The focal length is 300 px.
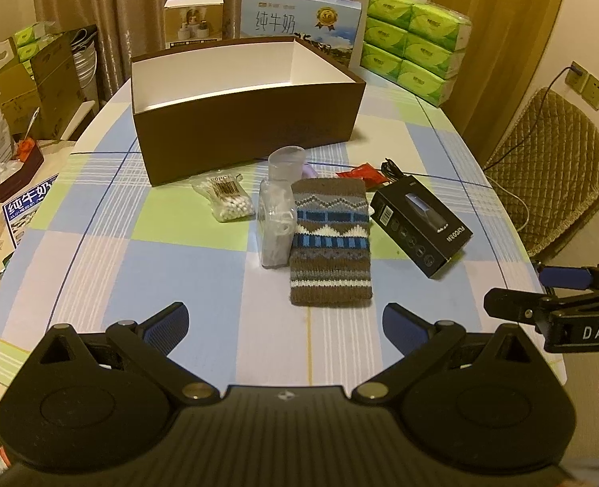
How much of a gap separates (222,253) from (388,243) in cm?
20.7

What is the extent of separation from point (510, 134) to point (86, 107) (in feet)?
5.853

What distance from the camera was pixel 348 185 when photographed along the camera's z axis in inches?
12.93

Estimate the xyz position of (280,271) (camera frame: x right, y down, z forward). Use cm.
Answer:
(-2.1, 3.0, 32.6)

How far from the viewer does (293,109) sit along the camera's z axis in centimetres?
38.7

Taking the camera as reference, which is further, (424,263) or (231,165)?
(231,165)

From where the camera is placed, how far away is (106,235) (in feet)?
1.037

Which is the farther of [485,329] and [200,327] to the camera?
[485,329]

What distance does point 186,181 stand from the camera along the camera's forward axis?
1.280 feet

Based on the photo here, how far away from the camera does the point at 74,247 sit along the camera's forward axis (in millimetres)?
296

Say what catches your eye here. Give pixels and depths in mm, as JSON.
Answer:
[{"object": "empty brown box", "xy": [250, 115], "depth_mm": 362}]

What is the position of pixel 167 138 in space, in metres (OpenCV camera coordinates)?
(-0.164, -0.130, 0.327)

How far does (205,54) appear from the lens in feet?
1.508

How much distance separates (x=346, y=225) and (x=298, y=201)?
58mm

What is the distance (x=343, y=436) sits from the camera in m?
0.048

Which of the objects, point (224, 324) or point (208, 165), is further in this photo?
point (208, 165)

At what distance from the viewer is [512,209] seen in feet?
2.657

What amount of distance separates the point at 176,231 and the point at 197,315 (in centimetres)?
11.4
